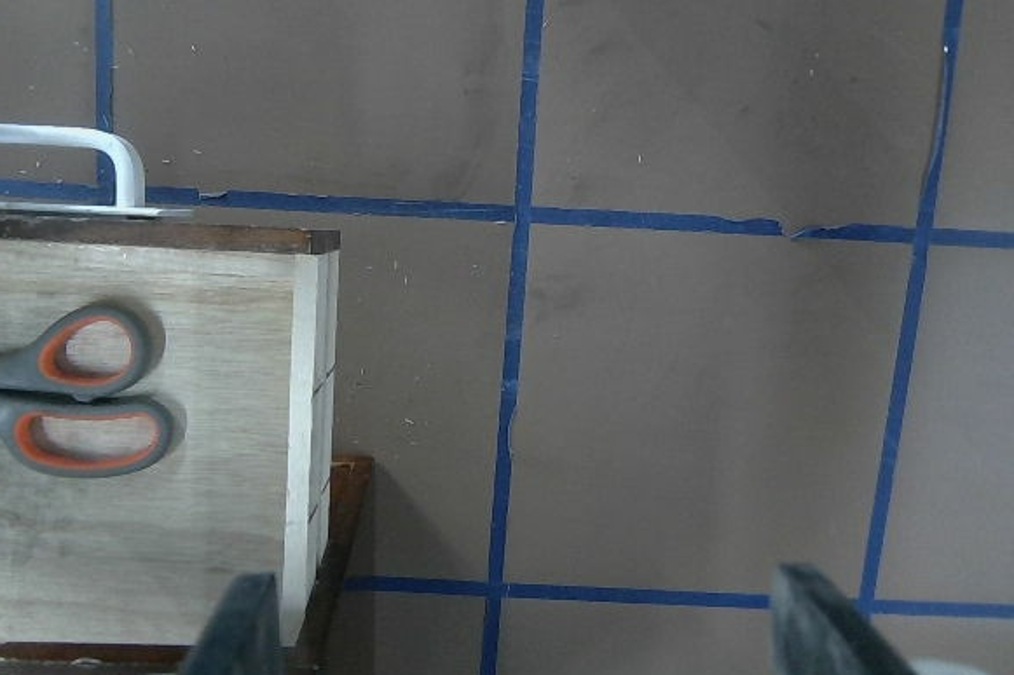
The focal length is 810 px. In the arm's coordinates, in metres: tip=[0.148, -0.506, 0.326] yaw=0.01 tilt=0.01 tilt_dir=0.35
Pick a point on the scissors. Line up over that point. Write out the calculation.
Scissors: at (34, 396)
Where the gripper would land: (479, 338)
Gap right in the picture ≈ -0.200 m
Gap up in the picture ≈ -0.001 m
Picture right, in the arm's axes = (cos(yaw), sin(yaw)) = (cos(0.01), sin(0.01)) = (1.000, 0.010)
Picture up, in the arm's axes = (-sin(yaw), cos(yaw)) = (-0.010, 1.000)
Move = gap right × picture right + gap up × picture up = -0.200 × (1.000, 0.010) + (-0.001) × (-0.010, 1.000) = (-0.200, -0.003) m
New position = tip + move = (0.148, -0.506) + (-0.200, -0.003) = (-0.052, -0.509) m
Distance to move = √((-0.200)² + (-0.003)²) = 0.200 m
Lined up already (within 0.02 m)? 0.200 ≥ 0.02, so no
